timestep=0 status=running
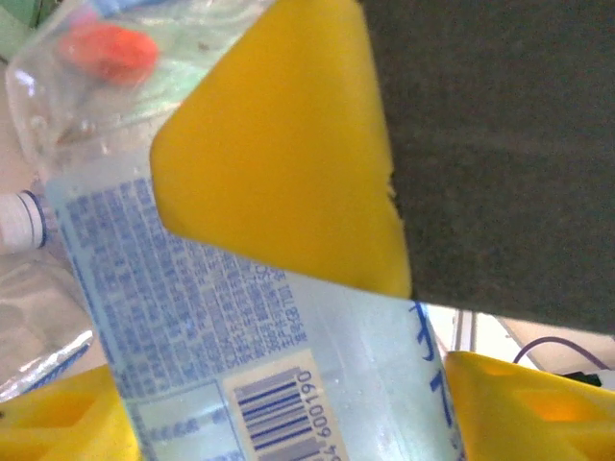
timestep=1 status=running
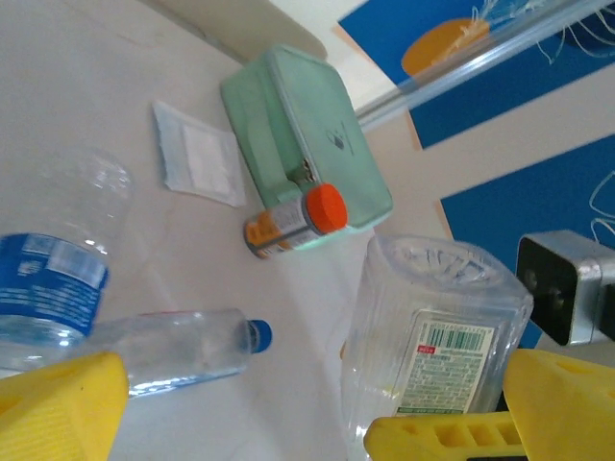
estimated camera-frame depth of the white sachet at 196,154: 40 cm
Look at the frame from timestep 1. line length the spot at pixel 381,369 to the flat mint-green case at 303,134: 32 cm
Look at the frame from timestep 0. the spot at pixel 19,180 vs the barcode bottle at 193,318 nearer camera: the barcode bottle at 193,318
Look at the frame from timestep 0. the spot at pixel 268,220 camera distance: 4 cm
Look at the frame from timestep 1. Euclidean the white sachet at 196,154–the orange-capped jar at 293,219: 13 cm
